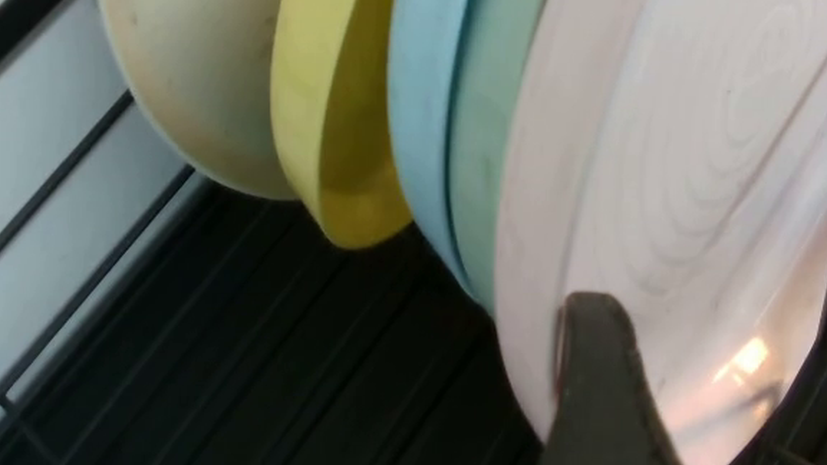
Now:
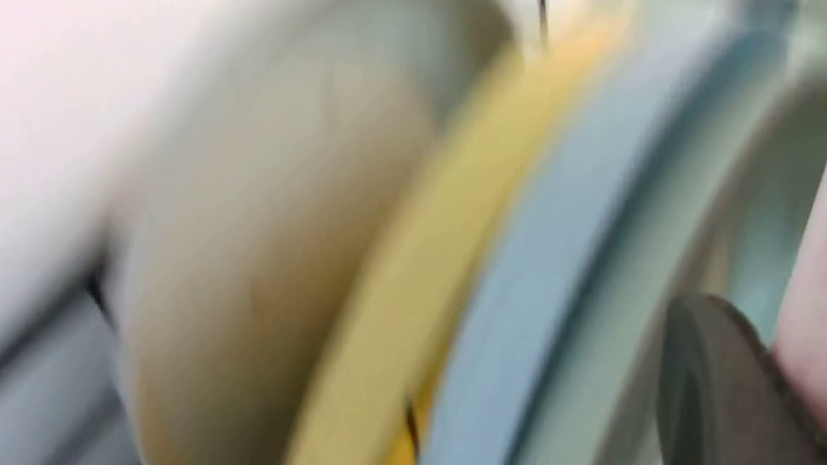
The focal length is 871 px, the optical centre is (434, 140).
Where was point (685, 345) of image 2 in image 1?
on the gripper
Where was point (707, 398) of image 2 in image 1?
on the gripper
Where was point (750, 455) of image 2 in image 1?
on the gripper
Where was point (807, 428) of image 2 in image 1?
on the gripper
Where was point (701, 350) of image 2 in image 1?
on the gripper
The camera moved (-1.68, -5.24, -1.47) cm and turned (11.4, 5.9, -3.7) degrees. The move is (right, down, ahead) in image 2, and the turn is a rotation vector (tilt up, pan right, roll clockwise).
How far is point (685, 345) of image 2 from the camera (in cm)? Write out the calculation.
Match in image 1: it moves with the camera, so can't triangulate
Depth ≈ 10.4 cm
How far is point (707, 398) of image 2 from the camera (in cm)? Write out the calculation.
Match in image 1: it moves with the camera, so can't triangulate
Depth ≈ 8.9 cm
